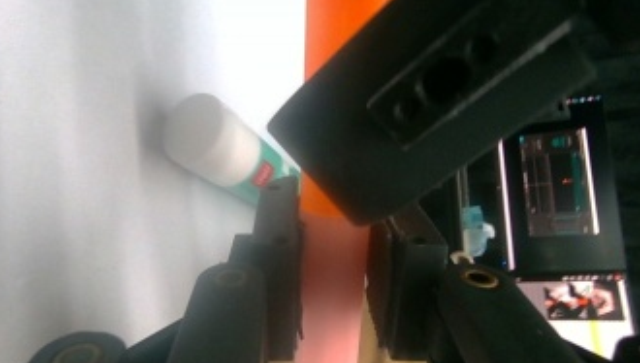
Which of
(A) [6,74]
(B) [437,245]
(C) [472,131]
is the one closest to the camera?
(C) [472,131]

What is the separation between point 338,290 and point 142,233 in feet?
0.243

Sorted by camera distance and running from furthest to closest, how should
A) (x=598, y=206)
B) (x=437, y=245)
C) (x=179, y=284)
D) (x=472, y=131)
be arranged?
(x=598, y=206), (x=179, y=284), (x=437, y=245), (x=472, y=131)

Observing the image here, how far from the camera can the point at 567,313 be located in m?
1.416

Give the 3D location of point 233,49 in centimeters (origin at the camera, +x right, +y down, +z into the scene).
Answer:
(-4.2, -6.3, 20.3)

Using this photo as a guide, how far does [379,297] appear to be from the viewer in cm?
8.3

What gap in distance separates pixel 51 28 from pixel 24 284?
6.7 centimetres

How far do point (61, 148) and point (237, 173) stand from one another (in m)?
0.060

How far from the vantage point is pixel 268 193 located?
99 mm

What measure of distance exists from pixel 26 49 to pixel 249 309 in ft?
0.294

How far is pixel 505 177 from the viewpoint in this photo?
151.8 cm

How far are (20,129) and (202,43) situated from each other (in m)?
0.095

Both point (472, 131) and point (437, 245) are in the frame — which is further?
point (437, 245)

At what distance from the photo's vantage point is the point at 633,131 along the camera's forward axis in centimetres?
164.6

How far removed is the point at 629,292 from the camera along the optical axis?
1.370 metres

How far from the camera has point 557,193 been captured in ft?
4.751

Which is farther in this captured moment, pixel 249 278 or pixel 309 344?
pixel 309 344

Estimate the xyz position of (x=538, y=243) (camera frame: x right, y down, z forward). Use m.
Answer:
(0.737, 0.212, 1.458)

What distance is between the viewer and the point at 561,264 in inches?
56.30

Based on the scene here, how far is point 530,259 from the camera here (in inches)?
57.63

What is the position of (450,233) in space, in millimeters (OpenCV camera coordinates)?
(333, 135, 1092)

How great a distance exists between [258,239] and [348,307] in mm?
27

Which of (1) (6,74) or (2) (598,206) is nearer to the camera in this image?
(1) (6,74)
